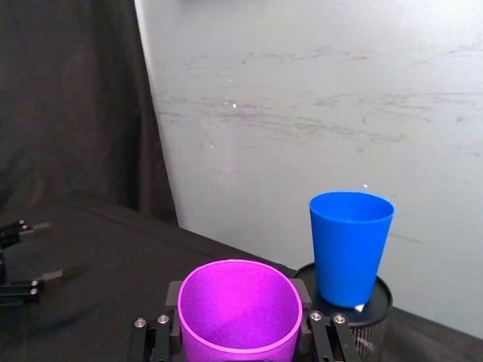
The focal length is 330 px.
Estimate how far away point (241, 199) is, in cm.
89.0
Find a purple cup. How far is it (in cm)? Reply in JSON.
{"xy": [240, 306], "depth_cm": 16.9}
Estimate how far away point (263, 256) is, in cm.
90.4
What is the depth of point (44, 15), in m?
0.732
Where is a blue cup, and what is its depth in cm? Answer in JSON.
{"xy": [349, 256], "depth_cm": 24.8}
